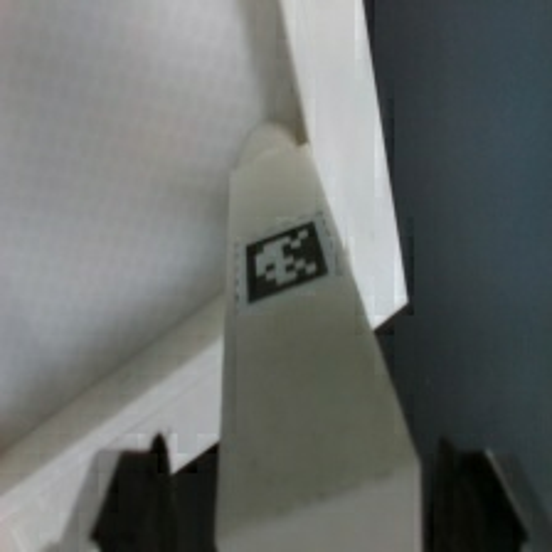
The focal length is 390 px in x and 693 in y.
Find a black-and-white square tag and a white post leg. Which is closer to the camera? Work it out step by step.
Black-and-white square tag: pixel (287, 259), depth ≈ 10.7 cm
White post leg: pixel (301, 370), depth ≈ 8.1 cm
Depths: 8.1 < 10.7
Answer: white post leg
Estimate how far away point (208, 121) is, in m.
0.173
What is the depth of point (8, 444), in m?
0.199
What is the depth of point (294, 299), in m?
0.096
